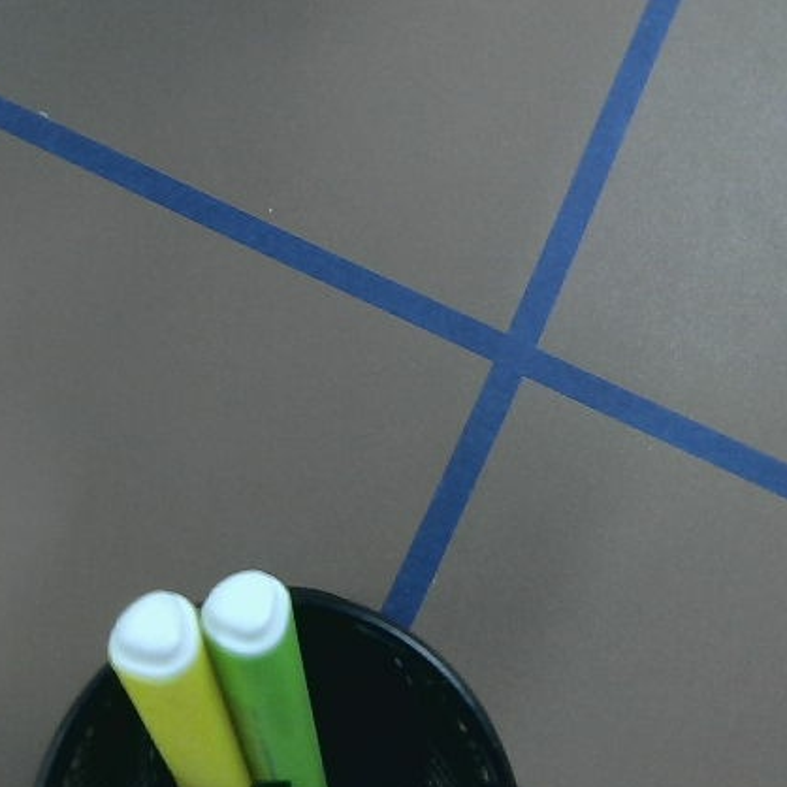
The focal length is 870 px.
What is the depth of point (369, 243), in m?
0.28
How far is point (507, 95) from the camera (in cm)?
28.8
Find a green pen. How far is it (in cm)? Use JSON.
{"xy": [251, 633], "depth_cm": 15.4}
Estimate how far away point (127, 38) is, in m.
0.29
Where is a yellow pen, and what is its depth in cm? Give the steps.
Pixel: (159, 656)
Endpoints: (142, 719), (221, 693)
Size in the image = sqrt((221 - 142)**2 + (719 - 693)**2) = 83 px
Actual size ~ 1.5 cm
Distance from the camera = focal length * actual size / size in the image = 870 * 1.5 / 83 = 15.7 cm
